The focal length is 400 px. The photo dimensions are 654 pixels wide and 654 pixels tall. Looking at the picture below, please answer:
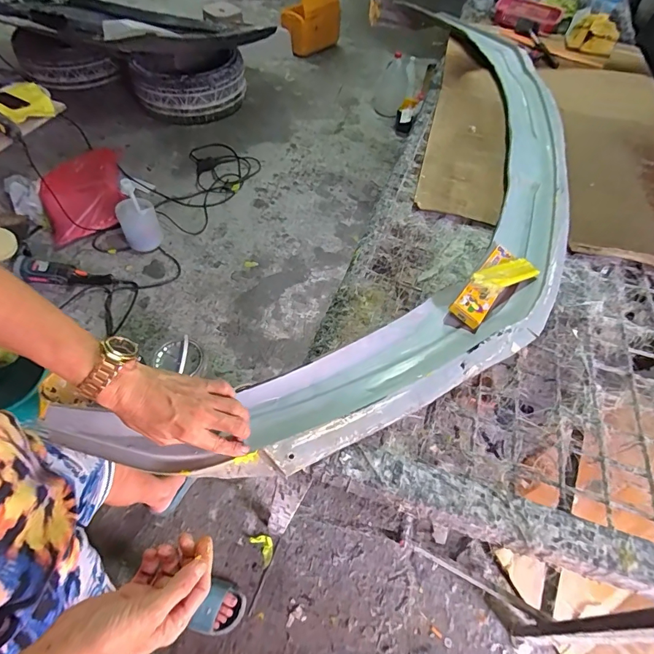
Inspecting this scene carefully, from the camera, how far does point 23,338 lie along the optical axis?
36.1 centimetres

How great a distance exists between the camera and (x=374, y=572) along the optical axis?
1118mm

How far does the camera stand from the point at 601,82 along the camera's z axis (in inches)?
48.55

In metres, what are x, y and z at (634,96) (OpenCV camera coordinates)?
(0.871, -0.654, 1.166)

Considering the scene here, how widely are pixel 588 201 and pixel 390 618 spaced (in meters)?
1.121

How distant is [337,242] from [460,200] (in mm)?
1028

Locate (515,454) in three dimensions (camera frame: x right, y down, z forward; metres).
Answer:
(0.239, 0.162, 0.515)

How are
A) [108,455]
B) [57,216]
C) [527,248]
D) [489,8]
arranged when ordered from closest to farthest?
[108,455] → [527,248] → [489,8] → [57,216]

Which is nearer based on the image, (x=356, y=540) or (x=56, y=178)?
(x=356, y=540)

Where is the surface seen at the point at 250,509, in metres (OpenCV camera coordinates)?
(-0.230, 0.545, 1.197)

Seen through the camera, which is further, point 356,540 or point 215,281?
point 215,281

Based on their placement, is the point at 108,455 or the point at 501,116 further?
the point at 501,116

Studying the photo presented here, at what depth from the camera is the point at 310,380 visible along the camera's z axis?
1.776ft

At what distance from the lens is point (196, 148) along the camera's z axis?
217.9cm

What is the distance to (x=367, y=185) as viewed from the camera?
2087mm

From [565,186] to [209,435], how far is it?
885 millimetres

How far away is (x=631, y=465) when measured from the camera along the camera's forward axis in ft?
1.719

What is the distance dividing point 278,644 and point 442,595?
45.2 centimetres

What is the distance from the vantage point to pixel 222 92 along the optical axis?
2.278 m

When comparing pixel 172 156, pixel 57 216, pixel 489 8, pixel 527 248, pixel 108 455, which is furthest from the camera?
pixel 172 156

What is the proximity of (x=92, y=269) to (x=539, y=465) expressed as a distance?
1.770 m

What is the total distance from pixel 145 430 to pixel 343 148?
225.9cm

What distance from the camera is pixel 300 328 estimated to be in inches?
61.88
